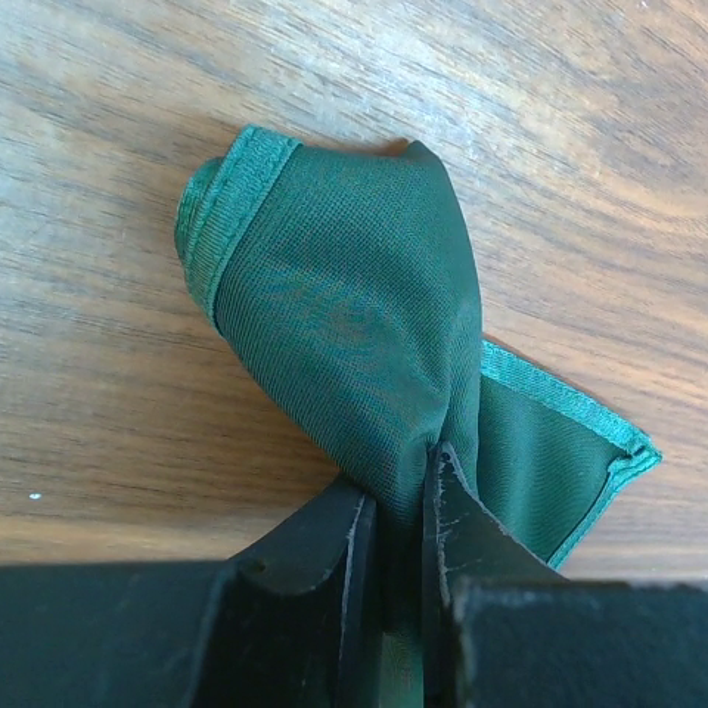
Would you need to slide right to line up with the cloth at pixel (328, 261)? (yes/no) No
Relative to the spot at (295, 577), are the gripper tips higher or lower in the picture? Higher
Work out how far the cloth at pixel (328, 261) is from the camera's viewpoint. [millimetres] 116
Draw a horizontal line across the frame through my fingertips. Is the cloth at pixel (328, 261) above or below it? Above
